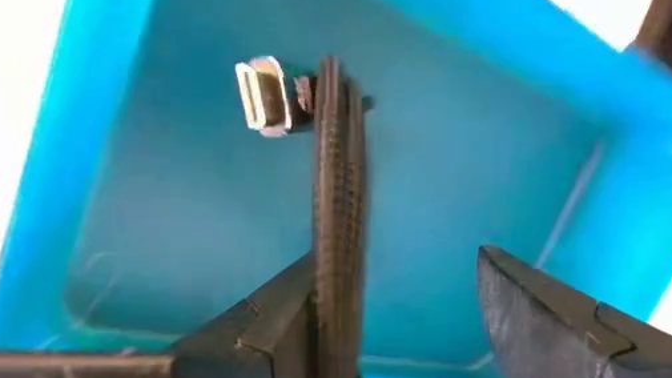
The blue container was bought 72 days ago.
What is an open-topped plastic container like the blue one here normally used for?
It is normally used for holding or storing items.

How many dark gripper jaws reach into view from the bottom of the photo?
Two

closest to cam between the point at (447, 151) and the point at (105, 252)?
the point at (105, 252)

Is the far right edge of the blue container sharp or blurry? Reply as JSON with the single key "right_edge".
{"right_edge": "blurry"}

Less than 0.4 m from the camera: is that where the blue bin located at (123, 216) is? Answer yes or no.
yes

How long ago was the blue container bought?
72 days ago

